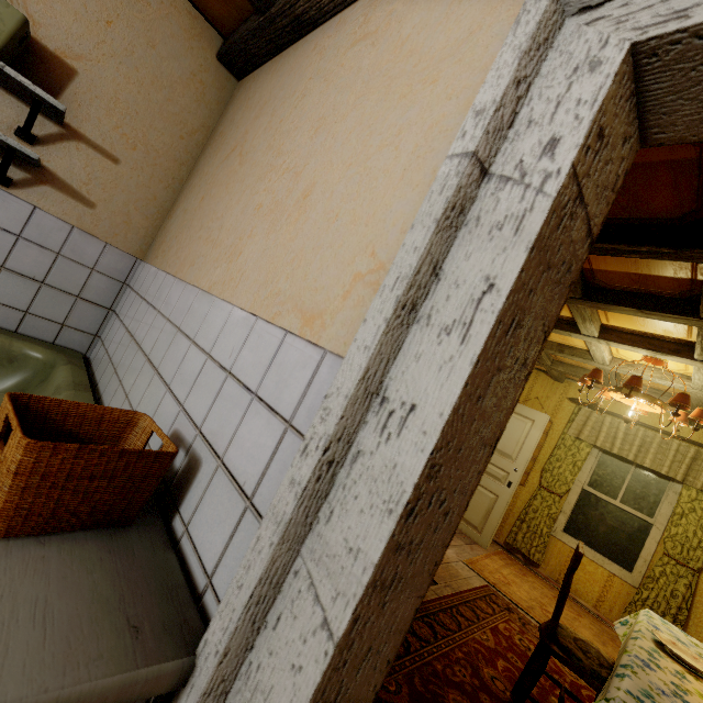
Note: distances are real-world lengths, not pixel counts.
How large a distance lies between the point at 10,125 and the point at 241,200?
53.2 inches

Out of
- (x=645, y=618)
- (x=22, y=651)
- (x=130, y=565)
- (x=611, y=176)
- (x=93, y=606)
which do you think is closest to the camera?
(x=22, y=651)

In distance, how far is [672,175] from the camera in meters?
1.63

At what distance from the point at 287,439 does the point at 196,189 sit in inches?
72.9

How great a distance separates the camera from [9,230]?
1845 millimetres

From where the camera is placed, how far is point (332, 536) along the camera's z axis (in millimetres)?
590

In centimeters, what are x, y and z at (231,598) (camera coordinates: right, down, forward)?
(-21, 43, 62)

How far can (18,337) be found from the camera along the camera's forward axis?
6.29 ft

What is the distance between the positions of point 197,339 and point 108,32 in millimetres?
1916

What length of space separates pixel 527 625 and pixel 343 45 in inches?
183

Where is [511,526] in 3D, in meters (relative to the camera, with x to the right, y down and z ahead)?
(2.54, 2.78, 5.58)

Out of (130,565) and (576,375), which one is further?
(576,375)

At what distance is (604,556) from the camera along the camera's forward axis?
4.83 metres

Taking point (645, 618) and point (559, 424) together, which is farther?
point (559, 424)

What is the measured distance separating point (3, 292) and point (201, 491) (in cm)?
192

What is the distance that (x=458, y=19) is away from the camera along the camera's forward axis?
2.99 ft

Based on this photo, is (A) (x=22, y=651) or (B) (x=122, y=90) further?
(B) (x=122, y=90)

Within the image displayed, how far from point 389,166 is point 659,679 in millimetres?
2263

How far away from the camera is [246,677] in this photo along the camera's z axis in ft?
1.97

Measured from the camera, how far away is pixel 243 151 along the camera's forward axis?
170 cm

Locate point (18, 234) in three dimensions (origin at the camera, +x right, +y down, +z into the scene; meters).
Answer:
(-1.77, -0.62, 1.87)

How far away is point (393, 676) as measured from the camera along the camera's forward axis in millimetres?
1987

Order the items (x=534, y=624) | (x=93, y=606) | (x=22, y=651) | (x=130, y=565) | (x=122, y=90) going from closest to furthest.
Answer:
(x=22, y=651)
(x=93, y=606)
(x=130, y=565)
(x=122, y=90)
(x=534, y=624)
